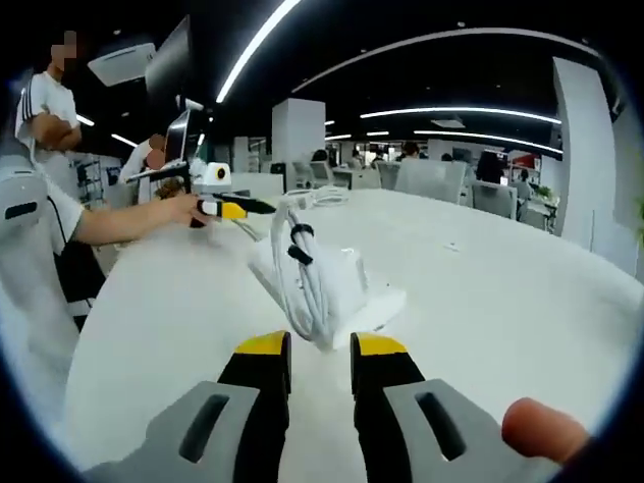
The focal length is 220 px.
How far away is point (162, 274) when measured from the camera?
10.55 inches

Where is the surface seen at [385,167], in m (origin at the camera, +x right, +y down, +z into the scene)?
(0.603, -0.700, 1.905)

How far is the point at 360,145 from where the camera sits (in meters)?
5.561

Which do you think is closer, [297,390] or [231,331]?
[297,390]

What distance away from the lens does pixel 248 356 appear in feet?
0.268

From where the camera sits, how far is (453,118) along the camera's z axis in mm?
4186

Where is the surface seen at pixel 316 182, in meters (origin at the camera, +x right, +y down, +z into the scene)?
(-0.091, -0.956, 3.442)

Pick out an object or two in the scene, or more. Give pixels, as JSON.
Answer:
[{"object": "charger", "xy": [341, 274]}, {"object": "strip", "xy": [387, 302]}]

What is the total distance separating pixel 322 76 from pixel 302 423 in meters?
4.714

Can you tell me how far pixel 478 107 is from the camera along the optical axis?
3.078 m

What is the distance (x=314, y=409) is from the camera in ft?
0.367

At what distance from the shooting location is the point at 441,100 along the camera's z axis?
3.483m

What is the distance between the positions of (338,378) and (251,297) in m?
0.141

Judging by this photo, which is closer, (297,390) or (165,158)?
(297,390)

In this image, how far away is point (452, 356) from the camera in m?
0.143

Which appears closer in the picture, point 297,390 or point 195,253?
point 297,390

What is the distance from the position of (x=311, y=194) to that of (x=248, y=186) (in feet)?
6.486

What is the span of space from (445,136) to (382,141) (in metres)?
1.919
